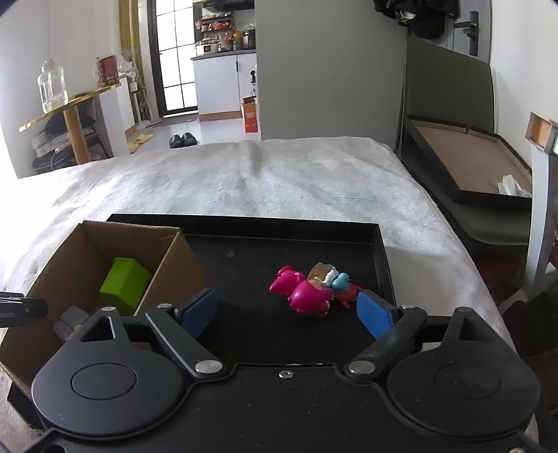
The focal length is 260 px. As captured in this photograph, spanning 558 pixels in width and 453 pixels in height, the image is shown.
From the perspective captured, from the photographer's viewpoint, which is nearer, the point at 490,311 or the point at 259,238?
the point at 490,311

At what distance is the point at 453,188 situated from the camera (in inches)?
16.86

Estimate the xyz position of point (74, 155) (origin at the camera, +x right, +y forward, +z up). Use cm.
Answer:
(-123.7, 109.3, 42.7)

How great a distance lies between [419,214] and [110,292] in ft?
1.404

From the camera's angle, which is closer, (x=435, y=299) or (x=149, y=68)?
(x=435, y=299)

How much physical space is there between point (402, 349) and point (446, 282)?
0.849 feet

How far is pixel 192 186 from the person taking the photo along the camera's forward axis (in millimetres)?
491

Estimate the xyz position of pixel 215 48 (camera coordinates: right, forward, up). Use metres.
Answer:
(-0.705, 2.058, 1.788)

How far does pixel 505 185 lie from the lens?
44.2 cm

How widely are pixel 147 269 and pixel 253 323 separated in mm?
126

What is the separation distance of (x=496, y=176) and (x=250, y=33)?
2.652m

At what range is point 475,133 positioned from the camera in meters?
0.621

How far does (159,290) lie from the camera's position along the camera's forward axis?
6.78 inches

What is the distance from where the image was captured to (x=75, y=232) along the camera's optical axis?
216 millimetres

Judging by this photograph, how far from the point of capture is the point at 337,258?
0.309 m

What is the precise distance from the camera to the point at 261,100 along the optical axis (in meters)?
1.382

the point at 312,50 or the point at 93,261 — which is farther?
the point at 312,50

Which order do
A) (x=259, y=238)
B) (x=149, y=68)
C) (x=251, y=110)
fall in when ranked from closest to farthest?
(x=259, y=238) < (x=251, y=110) < (x=149, y=68)

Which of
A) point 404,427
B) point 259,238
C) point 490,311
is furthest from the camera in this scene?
point 259,238

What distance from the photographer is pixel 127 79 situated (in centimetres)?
217.5

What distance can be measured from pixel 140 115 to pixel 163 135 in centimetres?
78.4

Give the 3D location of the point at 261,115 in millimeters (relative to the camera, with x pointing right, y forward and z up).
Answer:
(-151, 1439, 670)

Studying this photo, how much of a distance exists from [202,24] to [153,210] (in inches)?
112.82
